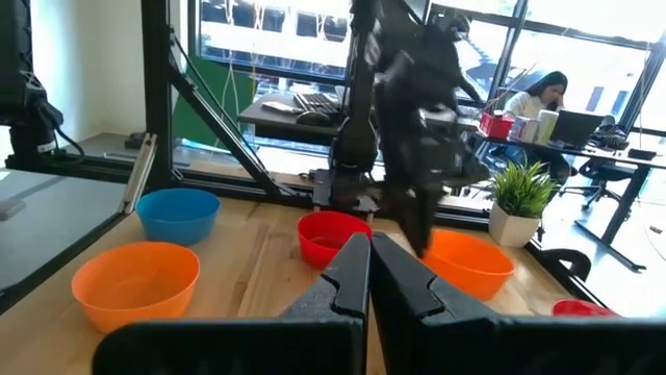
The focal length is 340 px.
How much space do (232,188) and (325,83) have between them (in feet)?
9.810

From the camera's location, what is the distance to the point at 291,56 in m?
3.349

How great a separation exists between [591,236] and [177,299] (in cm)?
361.8

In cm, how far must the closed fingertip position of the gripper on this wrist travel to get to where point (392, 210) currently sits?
27.5

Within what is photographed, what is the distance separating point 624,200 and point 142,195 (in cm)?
349.0

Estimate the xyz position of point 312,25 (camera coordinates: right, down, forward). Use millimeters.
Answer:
(-257, -1575, 3245)

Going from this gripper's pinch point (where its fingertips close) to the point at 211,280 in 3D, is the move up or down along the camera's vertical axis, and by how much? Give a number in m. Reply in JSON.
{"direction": "down", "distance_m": 0.101}

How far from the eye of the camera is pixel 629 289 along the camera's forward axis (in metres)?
2.271

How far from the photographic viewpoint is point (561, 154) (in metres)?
2.425

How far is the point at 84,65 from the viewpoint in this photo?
3.088 m

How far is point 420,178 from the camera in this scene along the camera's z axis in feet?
1.093

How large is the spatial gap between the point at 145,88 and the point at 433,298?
2.165 ft

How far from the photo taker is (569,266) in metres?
0.585

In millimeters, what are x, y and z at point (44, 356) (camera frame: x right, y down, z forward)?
(-267, 153, 301)

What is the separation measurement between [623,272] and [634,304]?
44.8 centimetres

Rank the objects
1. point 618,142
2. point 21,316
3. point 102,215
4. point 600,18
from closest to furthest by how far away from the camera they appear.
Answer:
point 21,316
point 102,215
point 618,142
point 600,18

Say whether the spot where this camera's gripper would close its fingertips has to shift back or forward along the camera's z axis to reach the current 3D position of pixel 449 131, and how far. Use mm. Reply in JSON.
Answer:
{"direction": "forward", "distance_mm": 219}

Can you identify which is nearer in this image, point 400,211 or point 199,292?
point 400,211

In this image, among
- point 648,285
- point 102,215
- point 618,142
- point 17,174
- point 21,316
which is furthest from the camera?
point 618,142

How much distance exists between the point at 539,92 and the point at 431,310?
10.692 ft

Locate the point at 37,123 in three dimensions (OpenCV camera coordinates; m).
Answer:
(-0.560, -0.120, 0.616)

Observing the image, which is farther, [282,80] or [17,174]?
[282,80]

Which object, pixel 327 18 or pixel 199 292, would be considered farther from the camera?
pixel 327 18

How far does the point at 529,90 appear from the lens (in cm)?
281.1

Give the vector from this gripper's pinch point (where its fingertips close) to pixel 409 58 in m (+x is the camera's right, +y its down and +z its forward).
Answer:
(0.057, -0.142, 0.211)

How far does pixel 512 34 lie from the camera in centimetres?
322.3

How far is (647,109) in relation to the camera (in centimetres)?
345.0
